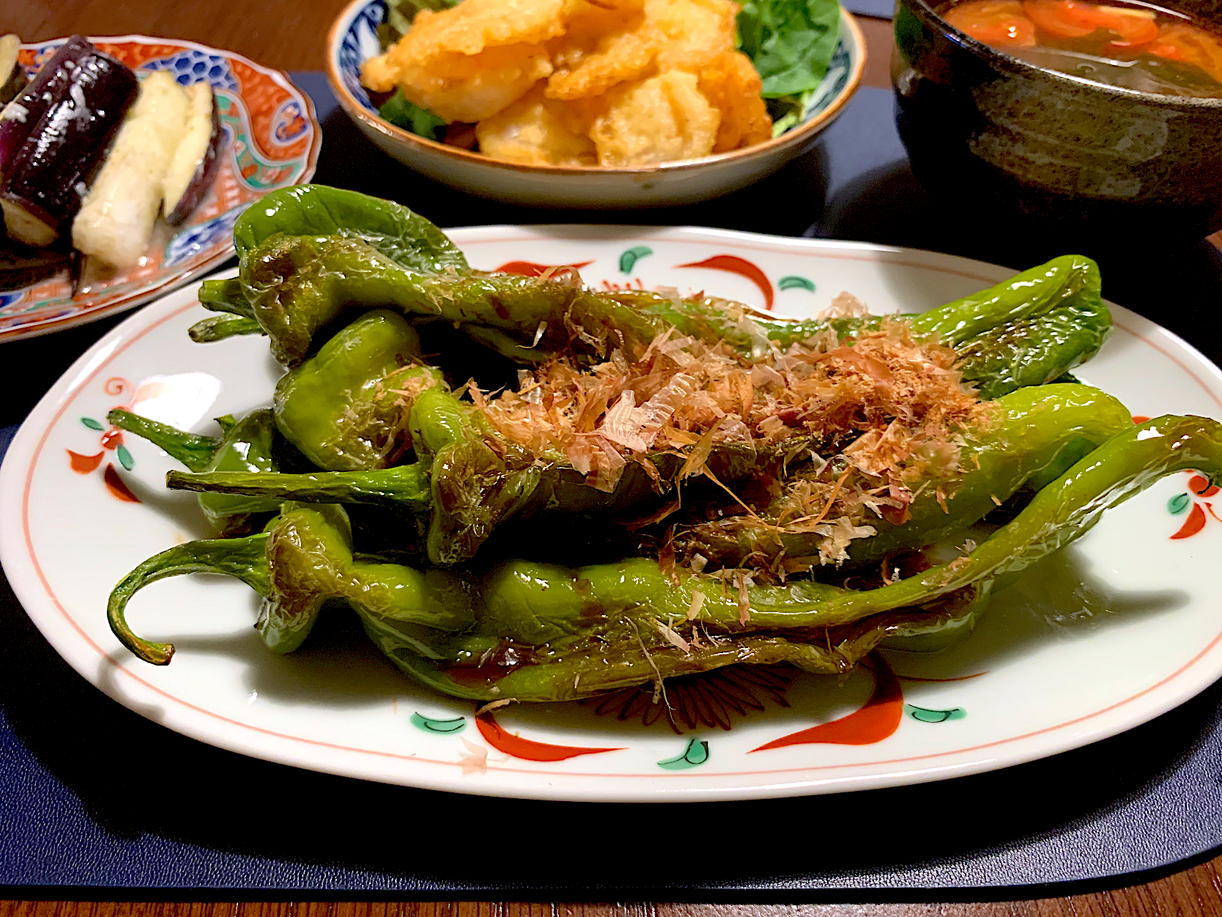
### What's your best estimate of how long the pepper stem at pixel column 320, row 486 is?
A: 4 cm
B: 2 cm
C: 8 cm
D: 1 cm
A

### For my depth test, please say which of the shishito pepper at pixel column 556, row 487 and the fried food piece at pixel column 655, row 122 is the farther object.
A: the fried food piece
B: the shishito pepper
A

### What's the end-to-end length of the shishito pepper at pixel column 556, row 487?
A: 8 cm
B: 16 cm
B

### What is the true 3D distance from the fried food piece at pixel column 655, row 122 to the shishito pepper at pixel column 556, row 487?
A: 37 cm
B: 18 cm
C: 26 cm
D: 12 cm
D

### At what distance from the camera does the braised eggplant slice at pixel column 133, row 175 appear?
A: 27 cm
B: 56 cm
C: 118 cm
A

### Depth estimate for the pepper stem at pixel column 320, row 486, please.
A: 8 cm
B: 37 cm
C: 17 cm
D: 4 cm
C

